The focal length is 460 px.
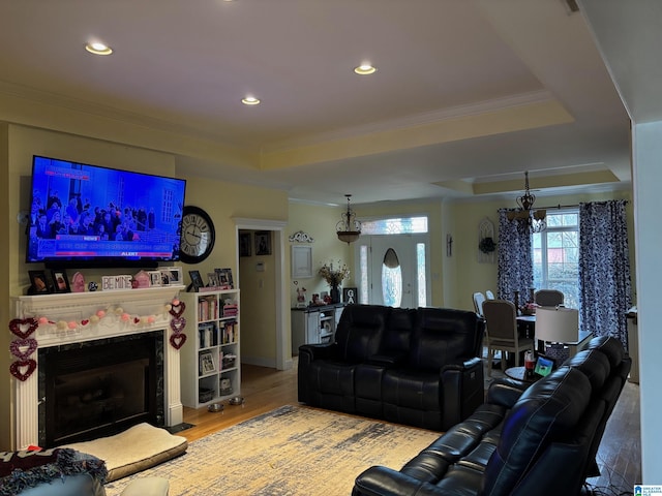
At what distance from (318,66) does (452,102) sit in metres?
1.33

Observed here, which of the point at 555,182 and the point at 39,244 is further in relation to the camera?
the point at 555,182

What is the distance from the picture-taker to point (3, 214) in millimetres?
3480

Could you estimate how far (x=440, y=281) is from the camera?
28.0ft

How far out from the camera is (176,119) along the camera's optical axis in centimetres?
418

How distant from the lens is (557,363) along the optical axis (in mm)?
3658

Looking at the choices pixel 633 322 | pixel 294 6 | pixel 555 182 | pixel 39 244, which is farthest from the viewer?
pixel 555 182

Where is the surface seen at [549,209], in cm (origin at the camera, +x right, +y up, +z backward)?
(372, 66, -789)

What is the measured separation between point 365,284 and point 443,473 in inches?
276

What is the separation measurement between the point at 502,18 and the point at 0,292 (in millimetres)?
3836

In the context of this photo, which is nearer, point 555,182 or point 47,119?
point 47,119

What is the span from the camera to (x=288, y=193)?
6.95 metres

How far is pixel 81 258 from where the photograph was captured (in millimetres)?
3742

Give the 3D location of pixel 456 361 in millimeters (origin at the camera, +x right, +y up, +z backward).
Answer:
(1225, -1104, -4523)

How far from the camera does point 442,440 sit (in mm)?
2893

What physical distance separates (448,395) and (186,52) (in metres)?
3.45

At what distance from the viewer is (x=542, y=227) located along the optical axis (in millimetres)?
7102

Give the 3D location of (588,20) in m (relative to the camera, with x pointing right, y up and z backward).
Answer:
(0.38, 0.34, -0.69)

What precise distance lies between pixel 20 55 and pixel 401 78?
2.47 metres

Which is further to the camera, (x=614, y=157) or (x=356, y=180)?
(x=356, y=180)

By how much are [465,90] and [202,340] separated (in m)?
3.61

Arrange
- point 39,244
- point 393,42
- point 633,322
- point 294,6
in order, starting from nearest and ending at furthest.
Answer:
point 294,6 < point 393,42 < point 39,244 < point 633,322

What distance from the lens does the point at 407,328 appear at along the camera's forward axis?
5062 millimetres
